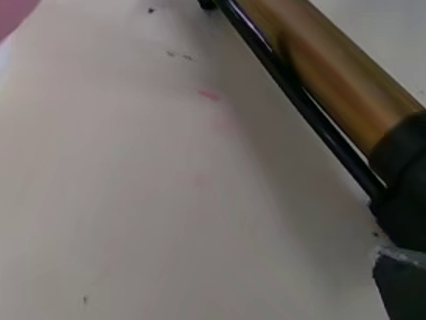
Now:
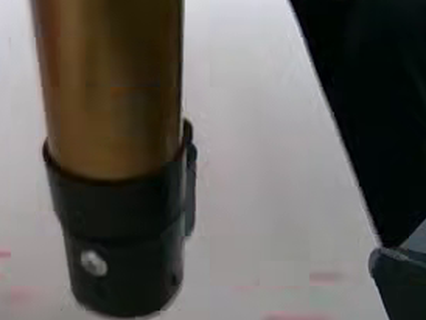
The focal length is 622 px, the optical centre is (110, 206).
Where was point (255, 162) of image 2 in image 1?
[422, 90]
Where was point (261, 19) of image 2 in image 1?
out of view
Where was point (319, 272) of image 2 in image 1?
out of view
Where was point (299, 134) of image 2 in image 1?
out of view
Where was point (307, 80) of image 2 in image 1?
out of view
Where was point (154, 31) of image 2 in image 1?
moved
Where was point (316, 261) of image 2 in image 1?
out of view
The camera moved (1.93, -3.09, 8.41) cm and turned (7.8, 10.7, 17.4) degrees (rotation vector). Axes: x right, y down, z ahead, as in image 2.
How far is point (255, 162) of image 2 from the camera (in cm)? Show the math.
In image 1: (422, 90)
Lens distortion: small
Without the rotation = (422, 90) rotated by (-7.8, -10.7, -17.4) degrees = (252, 116)
Shift in y = 116 - 162 = -46 px
Pixels from centre = 116 - 206 = -90 px
Depth = (focal length · move down - pixels from centre · move ahead) / shift = (622 · (-3.09) - (-90) · 8.41) / (-46) = (-1921.98 - (-756.9)) / (-46) = -1165.08 / (-46) = 25.3 cm
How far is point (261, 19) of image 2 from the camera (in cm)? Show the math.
In image 1: out of view, so can't triangulate
Depth by eye ≈ 34.6 cm
